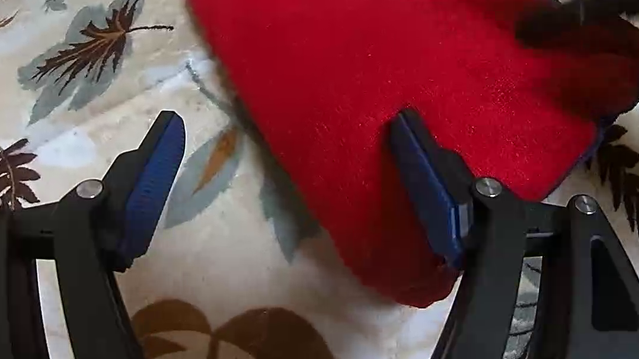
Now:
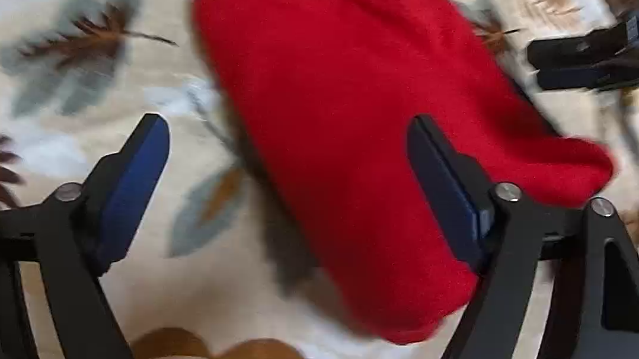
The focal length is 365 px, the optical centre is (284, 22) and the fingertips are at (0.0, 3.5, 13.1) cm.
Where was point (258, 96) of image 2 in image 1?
[248, 56]
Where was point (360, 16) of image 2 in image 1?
out of view
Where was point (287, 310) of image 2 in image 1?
[291, 273]
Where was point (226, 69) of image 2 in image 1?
[216, 37]
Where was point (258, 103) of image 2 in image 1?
[249, 62]
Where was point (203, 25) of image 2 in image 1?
[194, 3]
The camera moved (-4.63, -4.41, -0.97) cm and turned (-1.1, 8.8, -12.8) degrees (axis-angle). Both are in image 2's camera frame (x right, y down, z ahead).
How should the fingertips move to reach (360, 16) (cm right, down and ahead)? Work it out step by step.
In image 1: out of view, so can't triangulate
Depth ≈ 26.6 cm
Right of the camera = (x − centre x) × depth ÷ focal length = (360 − 284) × 26.6 ÷ 365 = 5.5 cm
Down from the camera = (y − centre y) × depth ÷ focal length = (16 − 22) × 26.6 ÷ 365 = -0.4 cm
From the fingertips = (right, down, depth) − fingertips = (5.5, -0.4, 26.6) − (0.0, 3.5, 13.1) = (5.5, -3.9, 13.5) cm
Between the fingers? no
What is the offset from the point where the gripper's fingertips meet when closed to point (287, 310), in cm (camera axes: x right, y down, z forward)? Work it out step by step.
In image 1: (291, 273)
Lens distortion: too large to triangulate
Depth ≈ 15.1 cm
Right of the camera ≈ 0.2 cm
Down from the camera ≈ 15.6 cm
From the fingertips = (right, down, depth) − fingertips = (0.2, 15.6, 15.1) − (0.0, 3.5, 13.1) = (0.2, 12.1, 2.0) cm
Between the fingers? no
